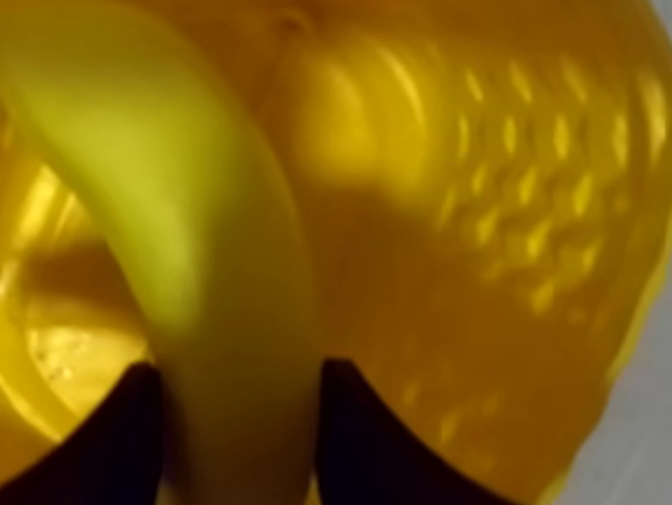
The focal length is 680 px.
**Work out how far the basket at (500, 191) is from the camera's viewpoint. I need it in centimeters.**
19

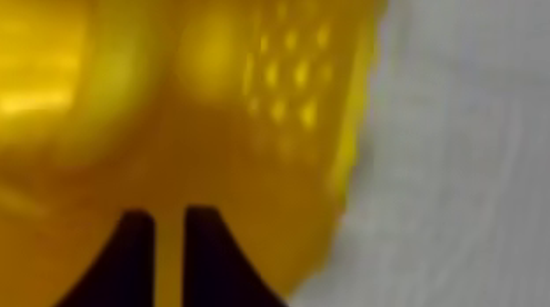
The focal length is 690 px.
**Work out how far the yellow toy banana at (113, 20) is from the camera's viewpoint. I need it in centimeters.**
28

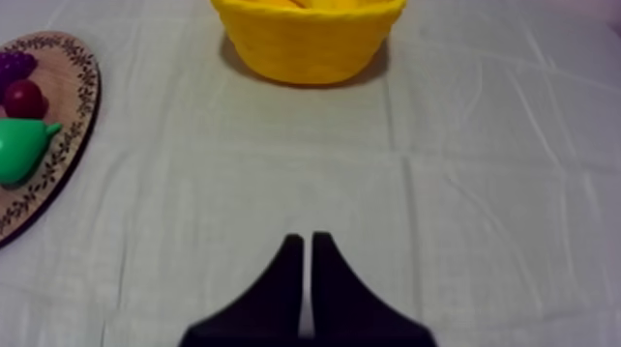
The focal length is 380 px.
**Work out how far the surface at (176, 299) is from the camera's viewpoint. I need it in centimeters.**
26

